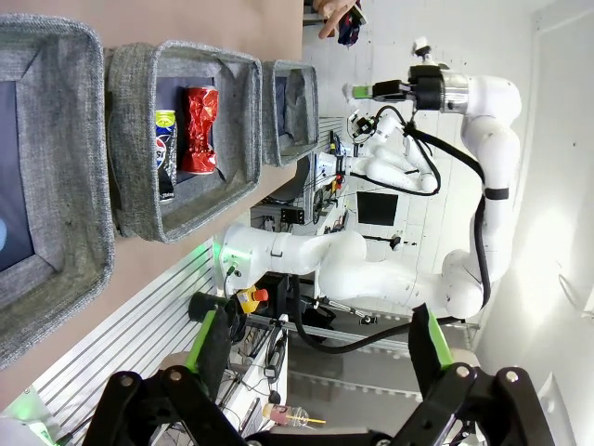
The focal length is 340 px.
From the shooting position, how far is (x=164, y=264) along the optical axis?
47.6 centimetres

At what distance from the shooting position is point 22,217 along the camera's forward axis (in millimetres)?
230

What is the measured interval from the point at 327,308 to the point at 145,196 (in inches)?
148.83

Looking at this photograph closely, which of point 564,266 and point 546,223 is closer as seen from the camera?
point 564,266

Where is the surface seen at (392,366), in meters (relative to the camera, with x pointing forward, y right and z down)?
(3.358, 1.005, 1.498)

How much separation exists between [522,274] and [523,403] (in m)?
3.45

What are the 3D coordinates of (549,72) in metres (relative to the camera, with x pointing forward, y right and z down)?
(2.251, 2.326, -1.453)

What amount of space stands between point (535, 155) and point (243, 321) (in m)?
3.16

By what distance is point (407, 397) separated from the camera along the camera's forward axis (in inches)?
114.34

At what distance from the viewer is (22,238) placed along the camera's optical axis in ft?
0.76

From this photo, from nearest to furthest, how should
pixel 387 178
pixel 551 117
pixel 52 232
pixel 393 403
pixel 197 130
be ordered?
1. pixel 52 232
2. pixel 197 130
3. pixel 387 178
4. pixel 551 117
5. pixel 393 403

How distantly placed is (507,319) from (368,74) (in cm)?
291.5

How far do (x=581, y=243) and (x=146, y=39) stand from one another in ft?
8.70

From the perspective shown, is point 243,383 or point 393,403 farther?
point 393,403

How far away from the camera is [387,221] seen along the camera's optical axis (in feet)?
8.94

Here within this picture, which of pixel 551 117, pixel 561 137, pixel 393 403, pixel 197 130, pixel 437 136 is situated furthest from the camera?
pixel 437 136

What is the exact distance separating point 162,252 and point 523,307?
323.7 cm

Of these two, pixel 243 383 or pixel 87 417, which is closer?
pixel 87 417

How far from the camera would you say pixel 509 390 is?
80mm

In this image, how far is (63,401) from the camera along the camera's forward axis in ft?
1.35

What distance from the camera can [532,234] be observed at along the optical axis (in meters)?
2.68

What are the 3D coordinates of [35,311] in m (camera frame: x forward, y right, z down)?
(0.208, -0.216, 0.068)

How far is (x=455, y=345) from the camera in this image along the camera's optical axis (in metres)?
3.68
